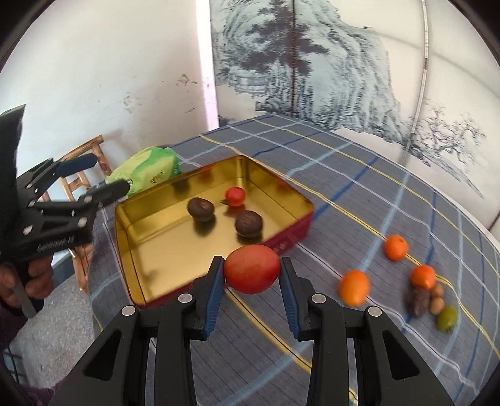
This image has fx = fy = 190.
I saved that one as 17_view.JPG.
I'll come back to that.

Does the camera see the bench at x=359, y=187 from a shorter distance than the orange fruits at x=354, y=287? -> no
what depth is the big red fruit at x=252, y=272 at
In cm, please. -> 10.4cm
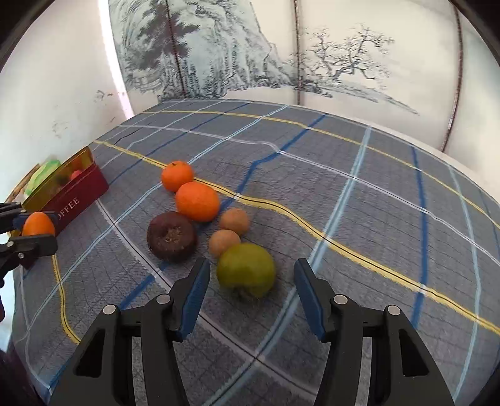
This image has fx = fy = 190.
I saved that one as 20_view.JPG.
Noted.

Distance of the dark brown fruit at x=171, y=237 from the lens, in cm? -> 14.0cm
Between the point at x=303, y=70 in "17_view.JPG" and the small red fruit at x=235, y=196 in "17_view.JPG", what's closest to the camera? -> the small red fruit at x=235, y=196 in "17_view.JPG"
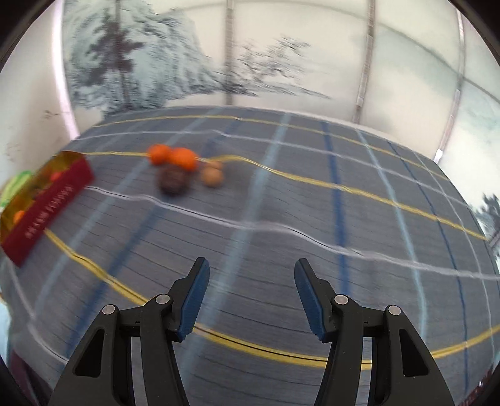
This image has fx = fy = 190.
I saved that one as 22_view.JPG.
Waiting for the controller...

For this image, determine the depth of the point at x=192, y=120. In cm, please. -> 44.9cm
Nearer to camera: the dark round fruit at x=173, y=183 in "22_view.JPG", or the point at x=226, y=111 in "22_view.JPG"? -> the dark round fruit at x=173, y=183 in "22_view.JPG"
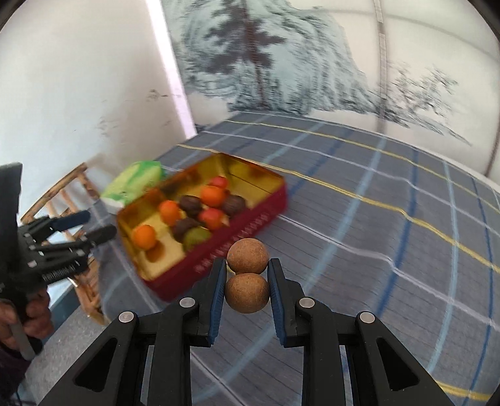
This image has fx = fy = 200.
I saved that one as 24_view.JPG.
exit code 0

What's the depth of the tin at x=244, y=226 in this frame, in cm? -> 26.0cm
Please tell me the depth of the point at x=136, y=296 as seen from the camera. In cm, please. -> 22.5cm
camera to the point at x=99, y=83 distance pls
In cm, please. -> 66.2cm
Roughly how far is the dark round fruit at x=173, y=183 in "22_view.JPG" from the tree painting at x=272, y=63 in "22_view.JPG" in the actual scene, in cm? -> 60.8cm
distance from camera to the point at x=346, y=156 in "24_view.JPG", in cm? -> 42.3cm
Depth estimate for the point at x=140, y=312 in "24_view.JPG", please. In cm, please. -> 20.6cm
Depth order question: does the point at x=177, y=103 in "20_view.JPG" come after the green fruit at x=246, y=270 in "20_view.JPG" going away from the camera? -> yes
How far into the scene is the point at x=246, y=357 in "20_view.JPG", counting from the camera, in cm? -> 9.7cm
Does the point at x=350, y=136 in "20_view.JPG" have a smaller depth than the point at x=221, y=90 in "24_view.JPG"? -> yes
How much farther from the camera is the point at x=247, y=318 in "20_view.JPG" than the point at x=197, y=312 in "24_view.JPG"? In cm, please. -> 4.2cm
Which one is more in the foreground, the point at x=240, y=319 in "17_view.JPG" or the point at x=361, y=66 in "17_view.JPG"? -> the point at x=240, y=319 in "17_view.JPG"
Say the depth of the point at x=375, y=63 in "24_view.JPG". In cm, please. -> 47.1cm
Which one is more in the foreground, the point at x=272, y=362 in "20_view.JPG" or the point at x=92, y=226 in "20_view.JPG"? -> the point at x=272, y=362 in "20_view.JPG"
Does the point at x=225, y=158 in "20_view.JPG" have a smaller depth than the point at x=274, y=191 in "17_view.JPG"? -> yes
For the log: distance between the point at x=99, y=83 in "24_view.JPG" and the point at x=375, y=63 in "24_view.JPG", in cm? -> 117.9cm
